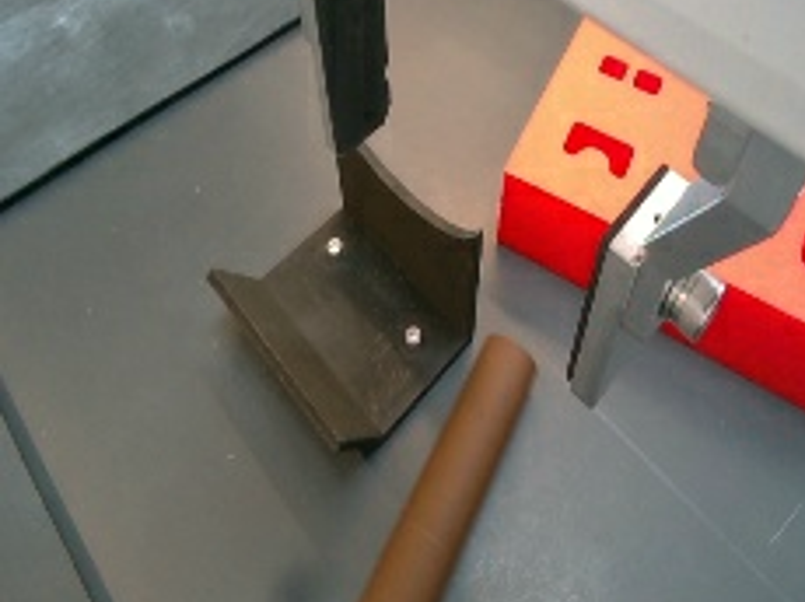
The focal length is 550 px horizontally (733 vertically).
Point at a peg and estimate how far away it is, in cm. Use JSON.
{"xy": [446, 509], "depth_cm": 27.3}
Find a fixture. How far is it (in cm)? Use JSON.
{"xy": [355, 309], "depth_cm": 34.4}
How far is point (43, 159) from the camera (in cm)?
39.5
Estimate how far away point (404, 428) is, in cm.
31.7
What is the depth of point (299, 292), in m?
0.350
